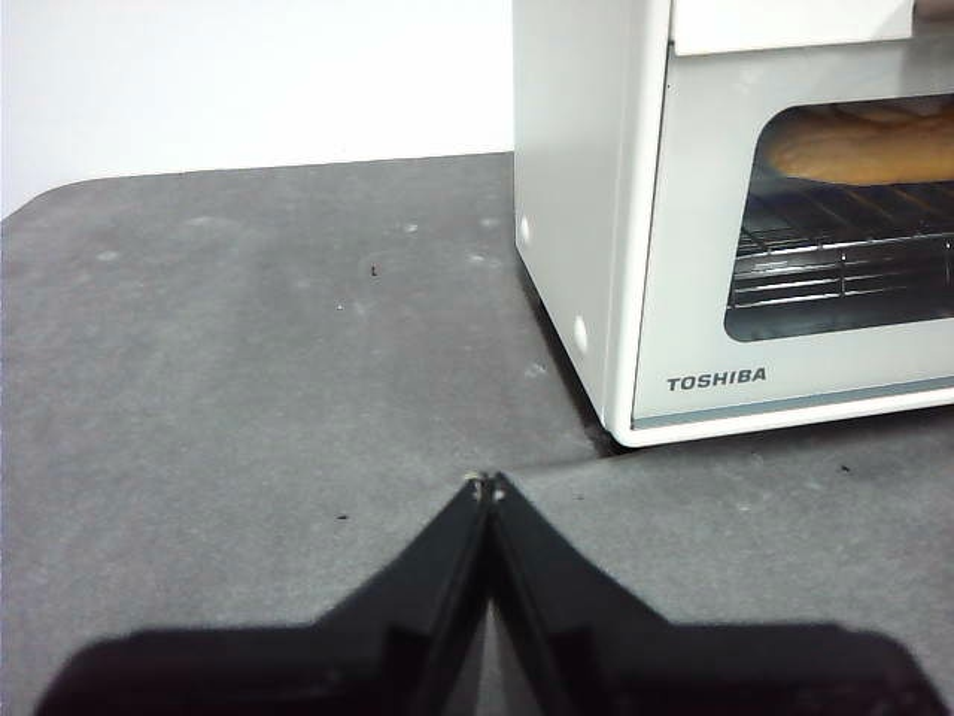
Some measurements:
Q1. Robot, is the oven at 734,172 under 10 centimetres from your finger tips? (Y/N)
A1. N

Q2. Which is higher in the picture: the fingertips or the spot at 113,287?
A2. the spot at 113,287

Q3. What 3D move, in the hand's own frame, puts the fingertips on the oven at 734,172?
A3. right 7.6 centimetres, then up 5.1 centimetres, then forward 11.6 centimetres

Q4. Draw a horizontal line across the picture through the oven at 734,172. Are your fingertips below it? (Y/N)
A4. Y

